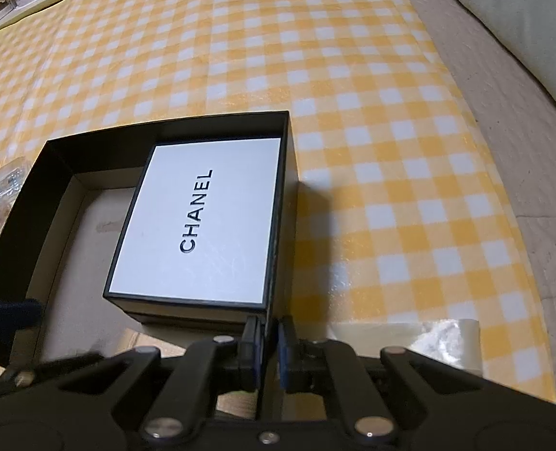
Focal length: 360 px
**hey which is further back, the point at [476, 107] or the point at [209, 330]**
the point at [476, 107]

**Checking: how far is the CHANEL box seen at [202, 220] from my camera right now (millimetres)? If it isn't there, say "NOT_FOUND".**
about 195mm

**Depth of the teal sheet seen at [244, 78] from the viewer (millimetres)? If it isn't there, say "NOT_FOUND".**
NOT_FOUND

